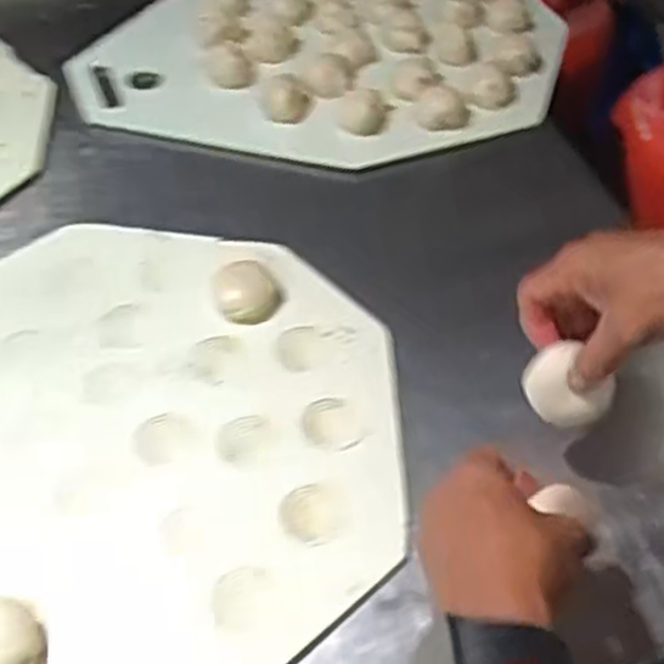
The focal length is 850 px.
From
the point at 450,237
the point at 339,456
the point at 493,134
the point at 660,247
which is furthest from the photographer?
the point at 493,134

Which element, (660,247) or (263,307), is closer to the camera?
(660,247)

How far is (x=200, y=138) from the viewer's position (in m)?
0.784

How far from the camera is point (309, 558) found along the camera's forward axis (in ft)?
1.743

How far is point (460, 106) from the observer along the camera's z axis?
2.630ft

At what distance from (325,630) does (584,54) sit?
0.995 m

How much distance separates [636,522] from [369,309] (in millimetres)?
244

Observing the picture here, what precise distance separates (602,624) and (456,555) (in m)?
0.173

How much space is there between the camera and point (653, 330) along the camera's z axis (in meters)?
0.468

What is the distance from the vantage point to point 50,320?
2.086 ft

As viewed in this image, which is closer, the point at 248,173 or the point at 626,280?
the point at 626,280

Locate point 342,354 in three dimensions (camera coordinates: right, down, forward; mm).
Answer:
(8, 17, 631)

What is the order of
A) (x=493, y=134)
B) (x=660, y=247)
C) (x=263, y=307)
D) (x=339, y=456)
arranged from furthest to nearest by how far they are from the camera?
1. (x=493, y=134)
2. (x=263, y=307)
3. (x=339, y=456)
4. (x=660, y=247)

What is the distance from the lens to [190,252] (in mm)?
686

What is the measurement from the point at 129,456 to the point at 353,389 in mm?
164

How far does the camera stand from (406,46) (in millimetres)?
860

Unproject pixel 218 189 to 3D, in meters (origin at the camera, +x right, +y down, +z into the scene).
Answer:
(-0.100, -0.126, 0.753)

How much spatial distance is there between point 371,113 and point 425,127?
0.168 ft

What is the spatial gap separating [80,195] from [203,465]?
0.287 meters

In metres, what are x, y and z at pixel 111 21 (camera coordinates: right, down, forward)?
(-0.232, -0.327, 0.904)

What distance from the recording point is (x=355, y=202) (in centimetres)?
75.1

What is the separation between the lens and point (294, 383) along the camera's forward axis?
0.610 metres
